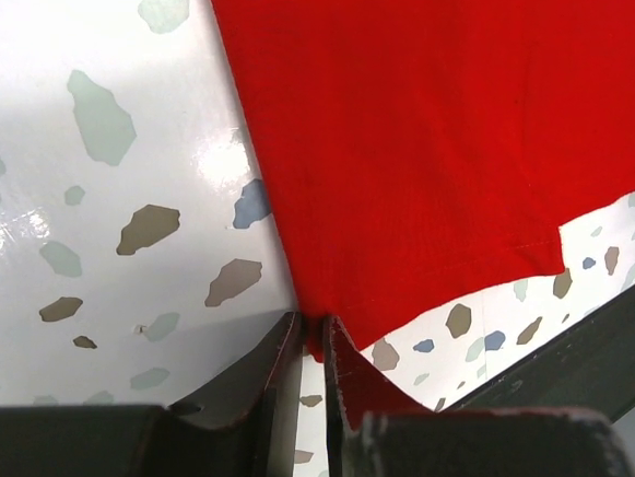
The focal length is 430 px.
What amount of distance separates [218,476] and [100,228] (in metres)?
0.084

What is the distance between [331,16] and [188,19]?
0.125 feet

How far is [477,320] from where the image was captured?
196 mm

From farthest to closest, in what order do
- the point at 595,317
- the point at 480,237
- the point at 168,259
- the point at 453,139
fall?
the point at 595,317
the point at 480,237
the point at 453,139
the point at 168,259

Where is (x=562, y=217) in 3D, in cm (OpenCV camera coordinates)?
(11.4, -1.0, 19.3)

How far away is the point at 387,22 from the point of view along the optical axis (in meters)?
0.125

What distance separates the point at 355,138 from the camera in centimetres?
13.4

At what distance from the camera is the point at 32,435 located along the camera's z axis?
0.107ft

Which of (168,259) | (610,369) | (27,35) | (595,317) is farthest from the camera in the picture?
(610,369)

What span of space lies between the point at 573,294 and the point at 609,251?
1.27 inches

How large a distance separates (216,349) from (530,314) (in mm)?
161

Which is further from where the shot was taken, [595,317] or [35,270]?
[595,317]

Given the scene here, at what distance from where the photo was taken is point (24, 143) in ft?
0.335

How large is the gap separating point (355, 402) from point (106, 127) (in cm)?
8.8

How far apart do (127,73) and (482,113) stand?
0.115 m

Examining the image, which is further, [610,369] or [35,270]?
[610,369]

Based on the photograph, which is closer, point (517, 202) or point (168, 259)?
point (168, 259)

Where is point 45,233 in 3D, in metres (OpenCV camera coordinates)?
(-0.069, -0.001, 0.110)

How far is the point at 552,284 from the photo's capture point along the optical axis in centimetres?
21.4

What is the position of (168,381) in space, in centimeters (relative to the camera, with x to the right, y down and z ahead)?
(-4.8, 4.6, 13.8)

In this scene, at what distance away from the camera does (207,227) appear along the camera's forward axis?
0.127 meters

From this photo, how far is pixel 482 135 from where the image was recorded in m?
0.155

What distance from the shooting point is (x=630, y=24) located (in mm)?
169
